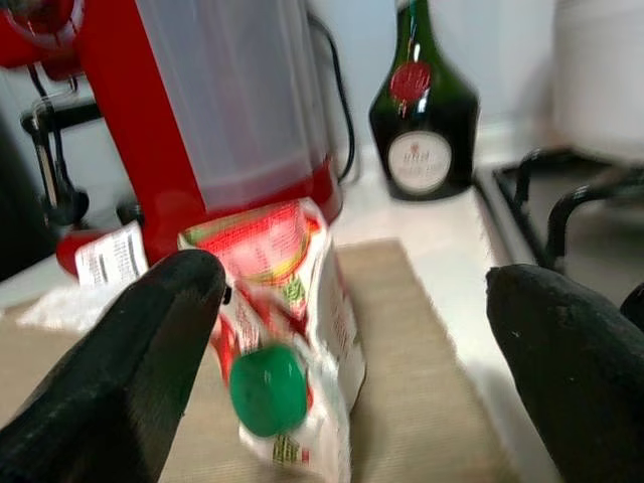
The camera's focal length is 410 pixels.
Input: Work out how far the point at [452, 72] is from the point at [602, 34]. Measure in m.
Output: 0.136
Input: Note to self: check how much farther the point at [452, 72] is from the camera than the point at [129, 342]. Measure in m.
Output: 0.296
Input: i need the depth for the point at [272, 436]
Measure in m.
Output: 0.131
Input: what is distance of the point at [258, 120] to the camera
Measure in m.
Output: 0.313
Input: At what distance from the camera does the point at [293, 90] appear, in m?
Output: 0.334
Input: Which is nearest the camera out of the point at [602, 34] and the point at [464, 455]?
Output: point at [464, 455]
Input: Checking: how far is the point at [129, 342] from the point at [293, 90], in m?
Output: 0.305
